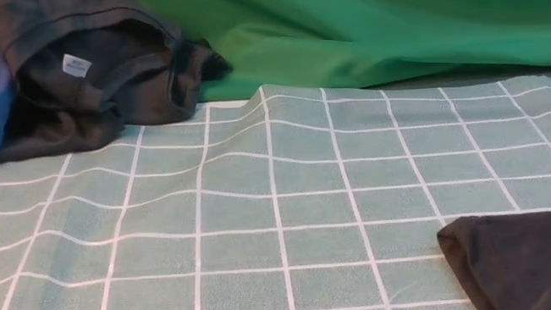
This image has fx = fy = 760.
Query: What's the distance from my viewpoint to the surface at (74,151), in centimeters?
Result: Its depth is about 53.8 cm.
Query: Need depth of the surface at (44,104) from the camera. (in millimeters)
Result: Estimated at 519 mm.
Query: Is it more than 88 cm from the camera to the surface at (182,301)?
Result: no
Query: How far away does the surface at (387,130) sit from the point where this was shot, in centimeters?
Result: Looks like 55.1 cm.
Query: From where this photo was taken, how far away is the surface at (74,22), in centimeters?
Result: Looks like 51.9 cm.
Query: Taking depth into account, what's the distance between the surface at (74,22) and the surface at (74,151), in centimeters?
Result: It's about 8.7 cm.
